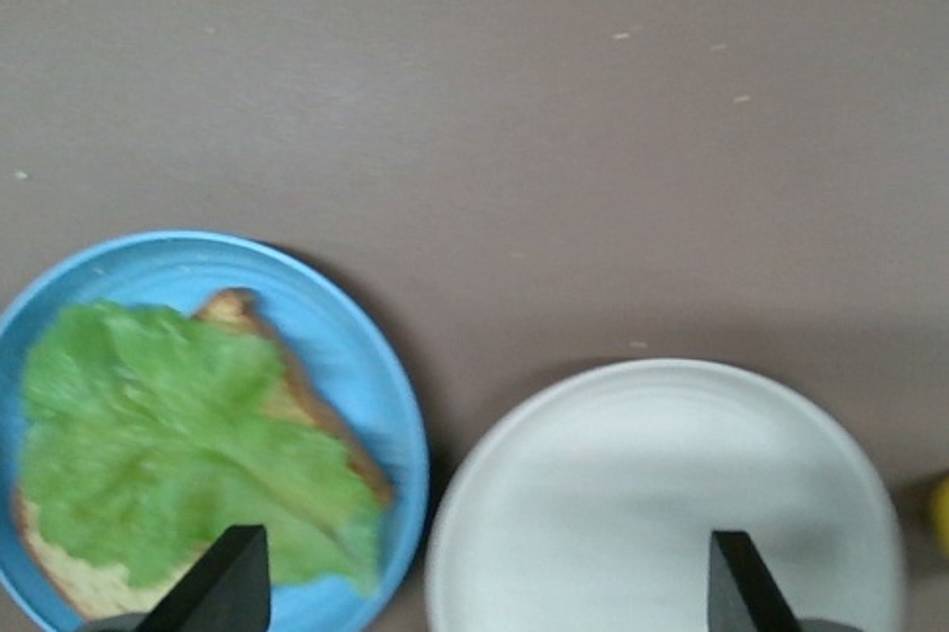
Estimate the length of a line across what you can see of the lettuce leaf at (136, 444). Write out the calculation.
True size ≈ 14.0 cm
Edges: (23, 440), (344, 452)
Size in pixels = √((344 - 23)² + (452 - 440)²) = 321 px
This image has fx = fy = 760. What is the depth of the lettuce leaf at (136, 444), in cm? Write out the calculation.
Depth = focal length · true size / size in pixels = 760 · 14.0 / 321 = 33.1 cm
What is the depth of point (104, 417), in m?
0.306
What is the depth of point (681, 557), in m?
0.337
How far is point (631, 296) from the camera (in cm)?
33.3
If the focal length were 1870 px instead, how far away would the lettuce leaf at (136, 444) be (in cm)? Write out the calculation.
Depth = focal length · true size / size in pixels = 1870 · 14.0 / 321 = 81.6 cm
